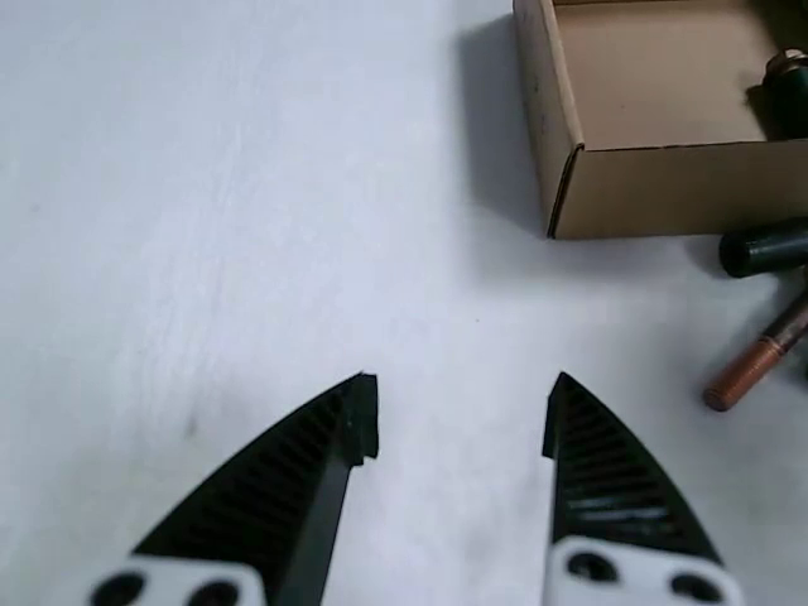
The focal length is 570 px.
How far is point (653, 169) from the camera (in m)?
0.190
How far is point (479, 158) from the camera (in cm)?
25.2
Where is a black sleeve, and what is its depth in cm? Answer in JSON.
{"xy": [765, 249], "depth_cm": 20.3}
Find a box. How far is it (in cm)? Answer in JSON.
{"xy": [630, 190], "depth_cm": 19.9}
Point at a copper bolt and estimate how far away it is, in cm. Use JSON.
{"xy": [758, 366], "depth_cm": 18.8}
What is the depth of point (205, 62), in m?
0.296
